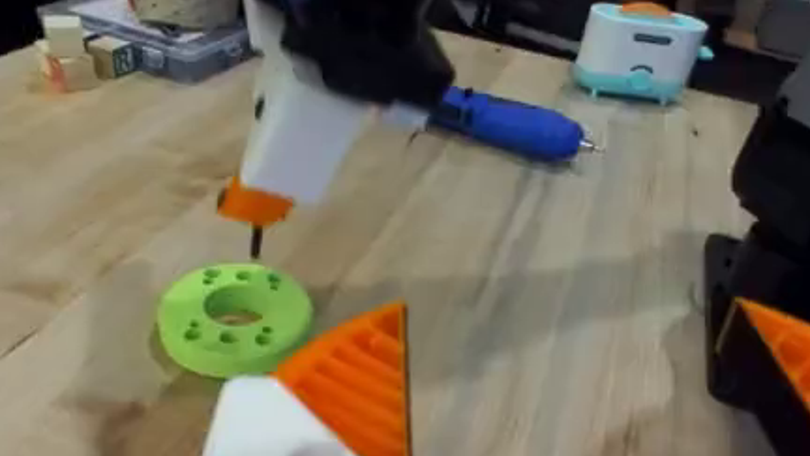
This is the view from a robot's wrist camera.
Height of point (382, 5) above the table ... 21.3 cm
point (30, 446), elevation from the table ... 0.0 cm
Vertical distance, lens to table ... 28.0 cm
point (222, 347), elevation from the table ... 1.9 cm
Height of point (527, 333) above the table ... 0.0 cm
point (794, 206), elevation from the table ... 10.8 cm
